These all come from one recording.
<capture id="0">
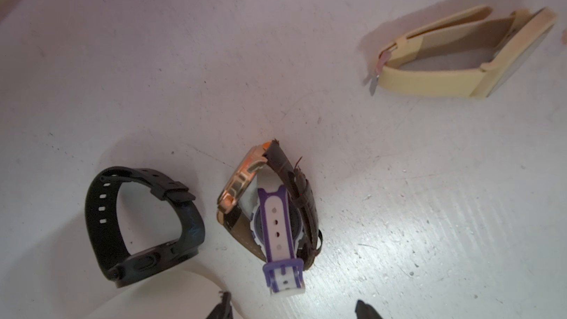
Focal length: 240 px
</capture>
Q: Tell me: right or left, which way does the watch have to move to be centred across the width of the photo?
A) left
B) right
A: B
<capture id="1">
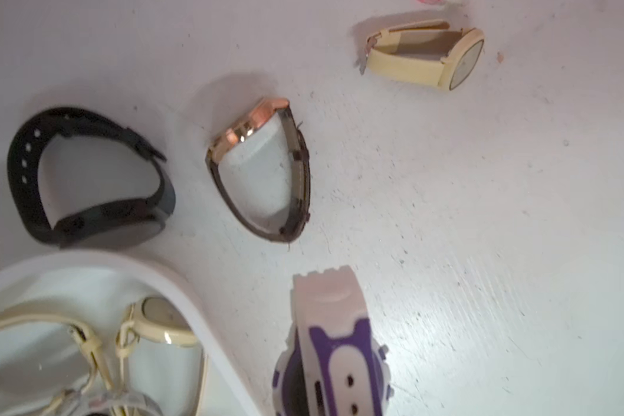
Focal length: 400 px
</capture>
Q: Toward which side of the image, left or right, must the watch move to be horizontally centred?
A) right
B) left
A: B
